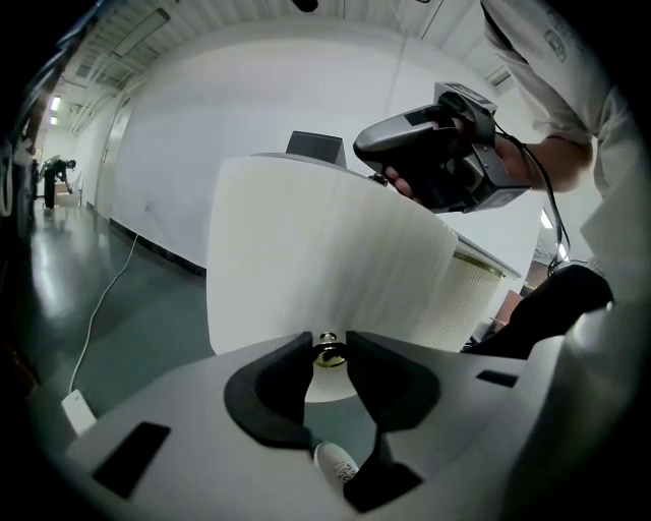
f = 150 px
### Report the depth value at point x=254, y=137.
778mm

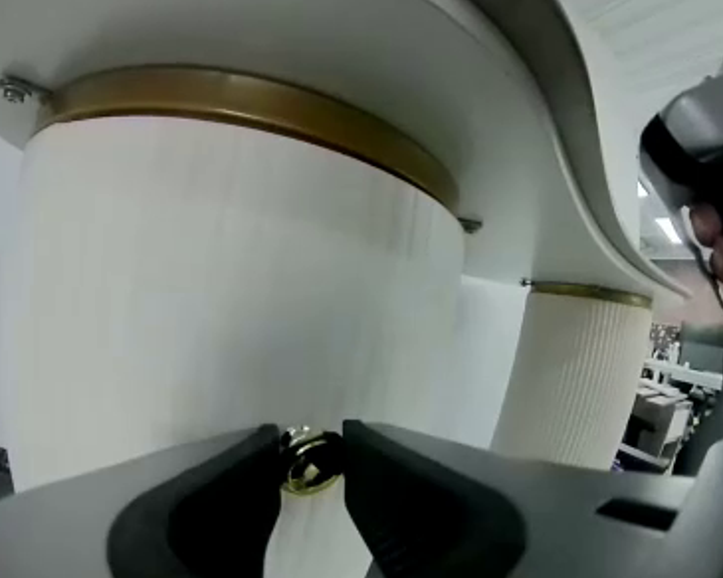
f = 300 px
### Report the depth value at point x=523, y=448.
591mm

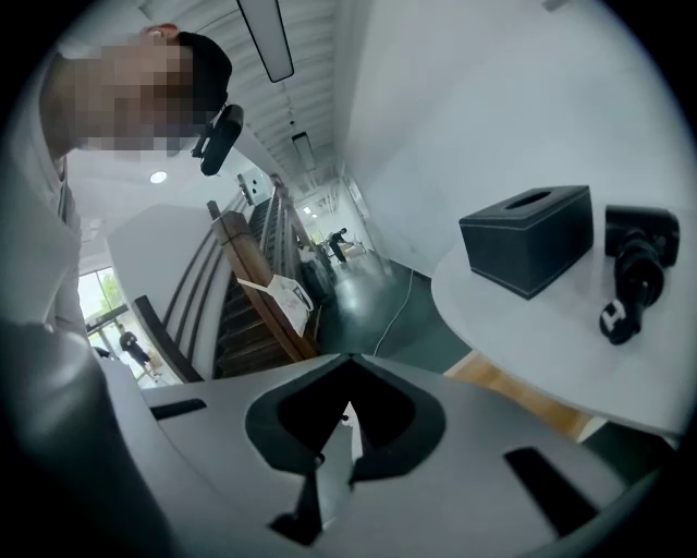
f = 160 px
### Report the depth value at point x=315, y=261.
2446mm

